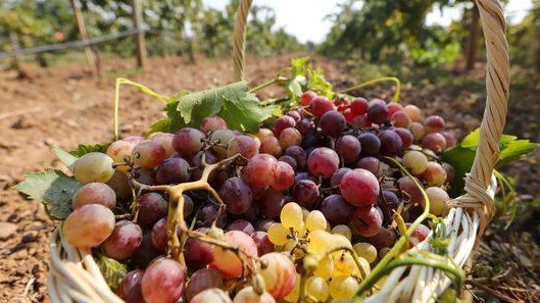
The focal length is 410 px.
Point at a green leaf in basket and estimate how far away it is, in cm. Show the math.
Pixel: (219, 105)
Edge pixels: (165, 109), (274, 106)
Size in the image = √((274 - 165)² + (109 - 106)²) = 109 px
True size ≈ 7.1 cm
Depth = focal length × true size / size in the image = 410 × 7.1 / 109 = 26.7 cm
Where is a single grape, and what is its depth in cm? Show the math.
Pixel: (89, 225)
Edge pixels: (63, 236), (113, 215)
Size in the image = √((113 - 63)² + (236 - 215)²) = 54 px
True size ≈ 2.4 cm
Depth = focal length × true size / size in the image = 410 × 2.4 / 54 = 18.2 cm
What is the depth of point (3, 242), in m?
0.310
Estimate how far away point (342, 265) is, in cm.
18.6
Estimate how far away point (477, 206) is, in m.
0.208
